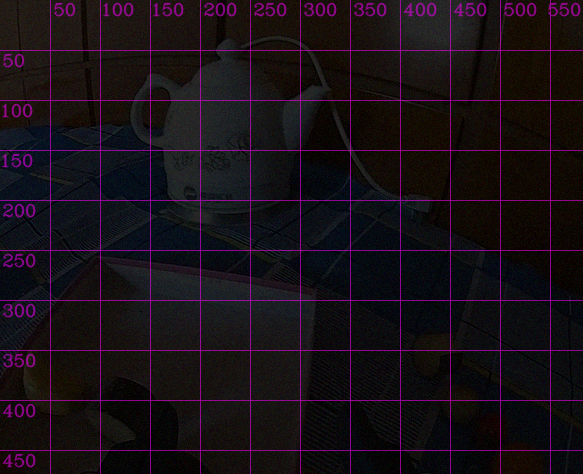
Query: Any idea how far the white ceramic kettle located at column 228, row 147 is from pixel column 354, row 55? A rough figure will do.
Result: My estimate is 232 mm.
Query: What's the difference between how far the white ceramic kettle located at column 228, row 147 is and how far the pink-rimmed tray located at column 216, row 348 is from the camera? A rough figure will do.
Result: By about 113 mm.
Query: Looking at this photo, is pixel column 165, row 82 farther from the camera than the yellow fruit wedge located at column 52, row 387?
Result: Yep.
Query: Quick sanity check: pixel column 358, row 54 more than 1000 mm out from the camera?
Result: Nope.
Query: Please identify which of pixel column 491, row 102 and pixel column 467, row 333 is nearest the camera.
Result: I'd say pixel column 467, row 333.
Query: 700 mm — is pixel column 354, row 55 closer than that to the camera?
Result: Yep.
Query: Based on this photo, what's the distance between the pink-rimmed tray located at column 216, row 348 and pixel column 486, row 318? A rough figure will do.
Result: Just about 258 mm.
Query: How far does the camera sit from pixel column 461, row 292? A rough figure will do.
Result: 356 mm from the camera.
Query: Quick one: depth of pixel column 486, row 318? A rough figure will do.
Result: Roughly 326 mm from the viewpoint.
